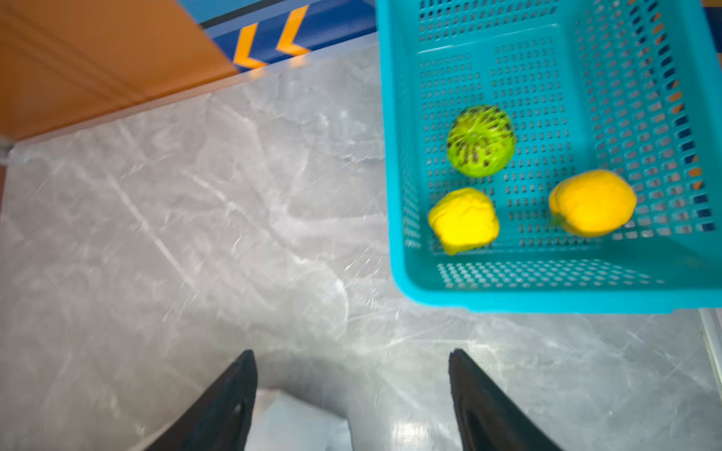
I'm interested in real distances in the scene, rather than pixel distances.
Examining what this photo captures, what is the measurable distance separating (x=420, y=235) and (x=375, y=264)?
0.230ft

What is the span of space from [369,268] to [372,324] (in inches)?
2.63

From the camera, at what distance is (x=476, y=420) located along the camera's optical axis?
77 mm

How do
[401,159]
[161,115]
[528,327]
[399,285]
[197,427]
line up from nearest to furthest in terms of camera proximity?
[197,427], [399,285], [401,159], [528,327], [161,115]

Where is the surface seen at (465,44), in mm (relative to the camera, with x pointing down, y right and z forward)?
(-225, 155, 350)

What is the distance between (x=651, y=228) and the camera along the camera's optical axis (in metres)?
0.24

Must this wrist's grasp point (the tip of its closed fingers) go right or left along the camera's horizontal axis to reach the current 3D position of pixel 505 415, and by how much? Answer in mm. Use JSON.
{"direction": "right", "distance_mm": 39}

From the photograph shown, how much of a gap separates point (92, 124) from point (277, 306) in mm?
535

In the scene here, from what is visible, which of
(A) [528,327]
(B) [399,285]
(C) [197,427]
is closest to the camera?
(C) [197,427]

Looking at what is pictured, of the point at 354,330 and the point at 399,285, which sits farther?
the point at 354,330

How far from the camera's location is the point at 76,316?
1.459 ft

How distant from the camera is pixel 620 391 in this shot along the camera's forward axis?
0.26 m

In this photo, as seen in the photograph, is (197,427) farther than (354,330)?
No

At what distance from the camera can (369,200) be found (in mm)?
355

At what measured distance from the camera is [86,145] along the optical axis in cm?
50.3

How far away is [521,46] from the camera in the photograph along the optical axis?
336 millimetres

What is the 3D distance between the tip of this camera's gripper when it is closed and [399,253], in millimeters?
144

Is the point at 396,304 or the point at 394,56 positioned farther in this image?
the point at 396,304

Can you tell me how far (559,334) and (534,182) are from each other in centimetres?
16.4

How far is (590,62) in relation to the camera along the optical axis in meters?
0.29

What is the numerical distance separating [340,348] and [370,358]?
4.1cm

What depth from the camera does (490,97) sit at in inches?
13.12

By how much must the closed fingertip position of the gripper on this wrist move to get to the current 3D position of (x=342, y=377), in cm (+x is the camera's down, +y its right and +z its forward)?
(14.3, -1.3, 23.3)

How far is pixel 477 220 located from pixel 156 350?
497mm

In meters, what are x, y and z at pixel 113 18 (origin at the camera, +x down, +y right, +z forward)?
(-0.261, -0.335, 0.352)

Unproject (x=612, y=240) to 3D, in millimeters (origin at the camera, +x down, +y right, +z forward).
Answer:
(23, 279, 272)

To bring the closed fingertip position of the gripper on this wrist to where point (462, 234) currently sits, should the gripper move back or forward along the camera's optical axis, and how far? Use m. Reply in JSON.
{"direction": "forward", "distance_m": 0.164}
